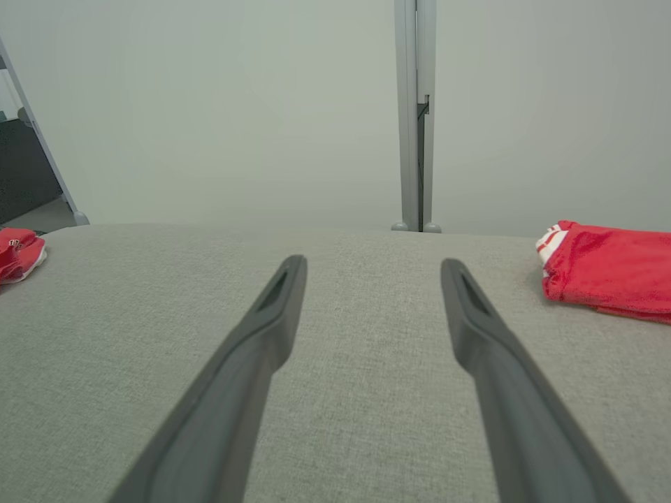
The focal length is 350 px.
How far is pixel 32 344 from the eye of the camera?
1.066 feet

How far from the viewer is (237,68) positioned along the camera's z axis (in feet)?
2.291

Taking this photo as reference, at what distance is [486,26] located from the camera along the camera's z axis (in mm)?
516

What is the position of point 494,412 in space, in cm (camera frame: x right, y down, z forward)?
(3.2, 3.3, 6.6)

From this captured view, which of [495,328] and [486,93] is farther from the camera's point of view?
[486,93]

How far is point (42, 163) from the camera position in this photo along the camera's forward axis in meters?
1.932

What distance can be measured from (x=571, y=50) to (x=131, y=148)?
38.20 inches

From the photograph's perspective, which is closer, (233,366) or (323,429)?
(233,366)

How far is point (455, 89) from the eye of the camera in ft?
1.895

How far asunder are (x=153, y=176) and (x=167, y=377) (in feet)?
2.595

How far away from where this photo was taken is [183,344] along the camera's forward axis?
293 millimetres

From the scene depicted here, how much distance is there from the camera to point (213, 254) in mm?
437

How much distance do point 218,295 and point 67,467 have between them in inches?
6.52

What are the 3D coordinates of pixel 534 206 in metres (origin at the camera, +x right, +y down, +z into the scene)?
(0.390, -0.089, 0.626)

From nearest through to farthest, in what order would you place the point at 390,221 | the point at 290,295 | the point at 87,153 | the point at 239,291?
the point at 290,295, the point at 239,291, the point at 390,221, the point at 87,153

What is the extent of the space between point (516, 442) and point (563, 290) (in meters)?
0.258

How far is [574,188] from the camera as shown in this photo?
0.582 metres

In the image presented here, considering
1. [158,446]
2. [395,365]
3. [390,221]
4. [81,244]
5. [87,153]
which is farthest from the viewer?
[87,153]

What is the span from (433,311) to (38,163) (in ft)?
7.807

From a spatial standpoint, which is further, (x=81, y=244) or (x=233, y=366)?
(x=81, y=244)

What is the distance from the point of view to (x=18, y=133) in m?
1.817

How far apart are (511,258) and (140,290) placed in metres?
0.395

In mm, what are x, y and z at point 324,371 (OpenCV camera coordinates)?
(-7, 85, 245)
